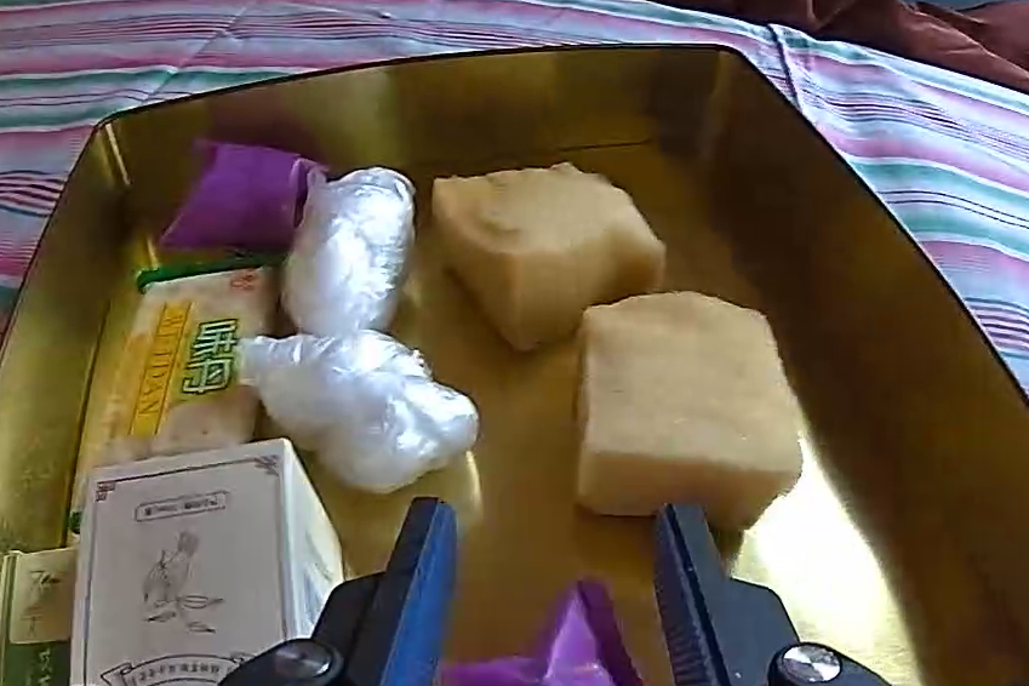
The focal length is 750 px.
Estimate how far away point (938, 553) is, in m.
0.200
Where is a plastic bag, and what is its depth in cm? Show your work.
Pixel: (362, 402)
Opposite edges: (282, 338), (440, 464)
Size in pixels = √((440 − 282)² + (464 − 338)²) = 202 px
Physical size ≈ 5.5 cm
Distance from the camera = focal length × physical size ÷ size in pixels = 750 × 5.5 ÷ 202 = 20.4 cm
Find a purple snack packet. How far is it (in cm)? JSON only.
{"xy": [249, 194], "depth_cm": 25.2}
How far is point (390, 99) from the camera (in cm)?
29.1
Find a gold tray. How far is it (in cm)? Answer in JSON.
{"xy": [935, 544], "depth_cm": 20.2}
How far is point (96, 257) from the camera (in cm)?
24.2
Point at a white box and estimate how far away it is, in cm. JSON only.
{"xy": [207, 561], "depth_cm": 13.0}
